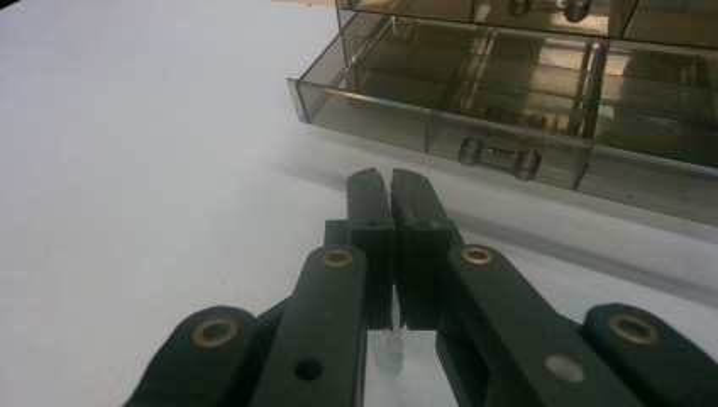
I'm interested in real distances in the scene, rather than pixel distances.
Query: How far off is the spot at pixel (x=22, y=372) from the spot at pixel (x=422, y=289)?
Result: 8.0 in.
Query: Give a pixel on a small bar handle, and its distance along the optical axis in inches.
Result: (x=498, y=158), 6.5 in
